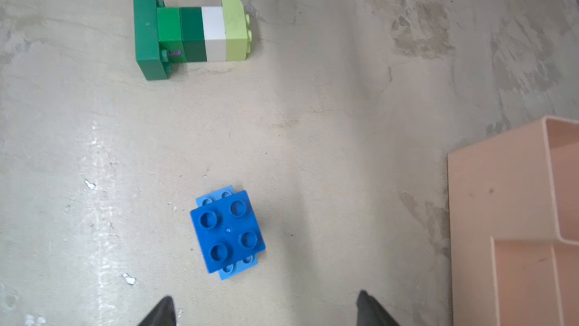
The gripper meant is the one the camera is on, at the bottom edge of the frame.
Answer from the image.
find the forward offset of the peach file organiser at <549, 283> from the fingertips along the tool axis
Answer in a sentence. The approach depth from the fingertips to the peach file organiser at <549, 283> is about 80 millimeters.
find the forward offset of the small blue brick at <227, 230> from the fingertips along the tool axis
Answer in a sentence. The approach depth from the fingertips to the small blue brick at <227, 230> is about 46 millimeters.
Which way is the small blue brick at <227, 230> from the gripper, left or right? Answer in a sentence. The side of the gripper that the small blue brick at <227, 230> is on is the left.
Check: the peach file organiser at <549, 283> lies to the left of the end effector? No
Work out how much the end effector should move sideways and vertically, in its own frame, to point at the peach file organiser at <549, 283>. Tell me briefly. Move 210 millimeters to the right and 72 millimeters down.
